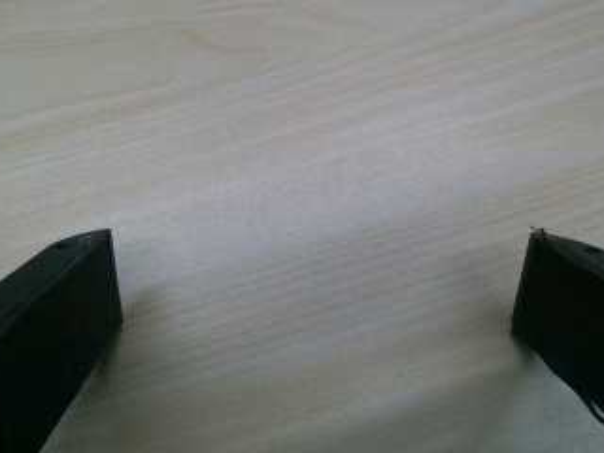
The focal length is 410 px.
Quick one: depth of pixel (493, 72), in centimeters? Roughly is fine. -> 14 cm
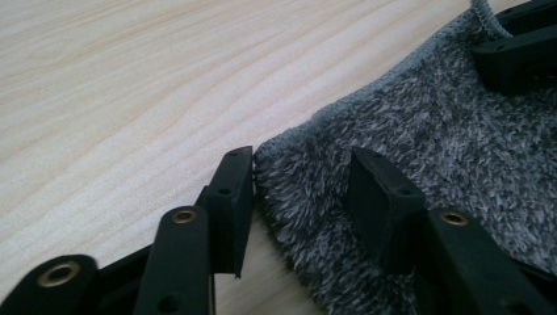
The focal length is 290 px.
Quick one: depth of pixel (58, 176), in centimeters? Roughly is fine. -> 12 cm
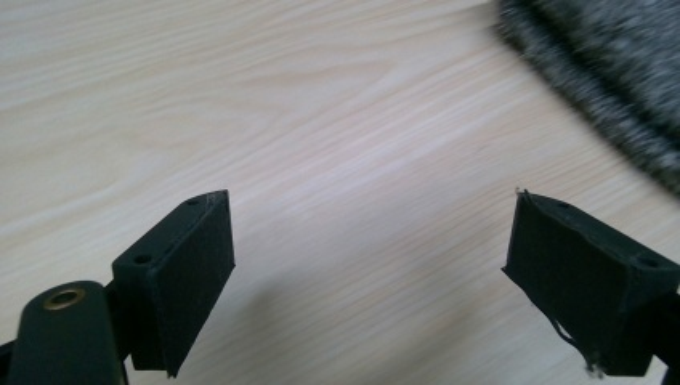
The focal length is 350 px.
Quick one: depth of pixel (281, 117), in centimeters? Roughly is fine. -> 15 cm
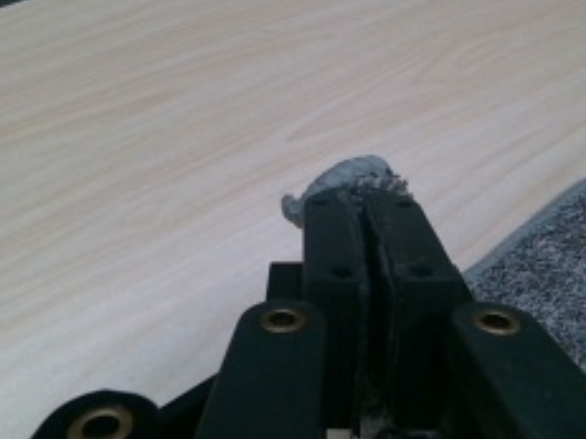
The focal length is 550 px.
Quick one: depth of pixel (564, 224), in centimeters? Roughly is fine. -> 22 cm
